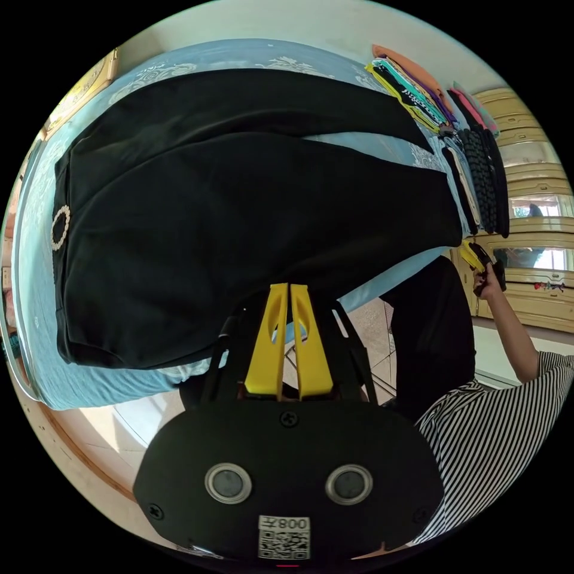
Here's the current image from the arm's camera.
Judge whether pixel x=390, y=344 lies more than 200 centimeters away from the camera. Reply YES or NO.
NO.

Range to pixel x=383, y=327 (cm)? Roughly is fine. Tell me briefly.
The camera is 115 centimeters from pixel x=383, y=327.

Is pixel x=428, y=311 further away from the camera than pixel x=281, y=407? Reply YES or NO.
YES.

Out of pixel x=410, y=342 and pixel x=376, y=340, which is closer in? Tell me briefly.
Pixel x=410, y=342 is closest.

does pixel x=405, y=358 sit further than 20 centimeters away from the lens
Reply YES or NO.
YES.

If you stretched a string from pixel x=376, y=340 straight to pixel x=428, y=311, how long would it be (cm)? Roughly is fine. Tell me briefly.
About 89 centimeters, straight-line.

What's the spatial distance between pixel x=390, y=344 and pixel x=383, y=327 (cm)? Roughly is fine. Tell me briefly.
About 19 centimeters, straight-line.

How much is the distance from pixel x=410, y=342 to pixel x=281, y=407 (cm)? Roughly is fine. Tell me briefly.
They're about 54 centimeters apart.

